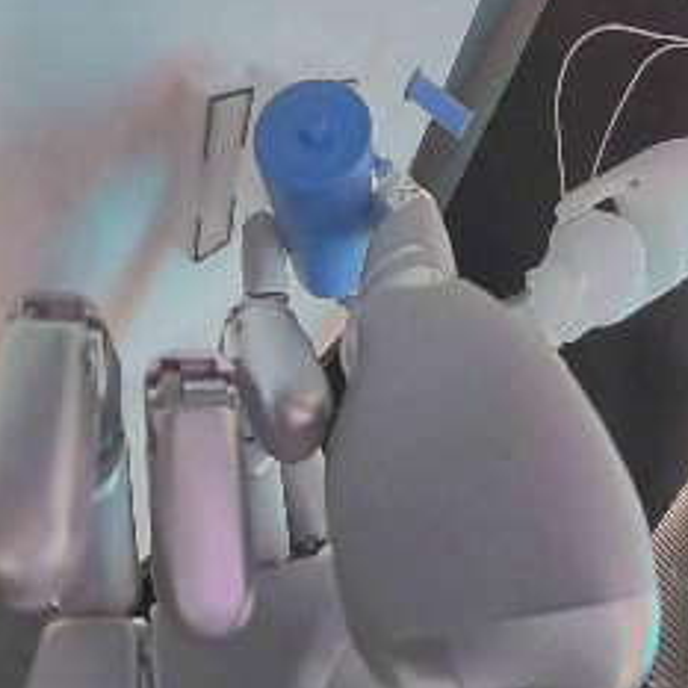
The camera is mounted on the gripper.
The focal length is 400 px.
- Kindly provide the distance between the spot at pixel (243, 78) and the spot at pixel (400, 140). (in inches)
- I get 7.4 in.
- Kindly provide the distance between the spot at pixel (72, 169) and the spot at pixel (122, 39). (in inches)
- I get 1.2 in.
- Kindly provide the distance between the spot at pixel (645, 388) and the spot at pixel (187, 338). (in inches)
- I get 47.2 in.
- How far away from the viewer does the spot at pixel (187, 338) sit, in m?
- I'd say 0.188 m.
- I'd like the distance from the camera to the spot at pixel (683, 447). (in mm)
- The spot at pixel (683, 447) sits about 939 mm away.
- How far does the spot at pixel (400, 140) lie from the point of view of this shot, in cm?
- The camera is 28.5 cm from the spot at pixel (400, 140).
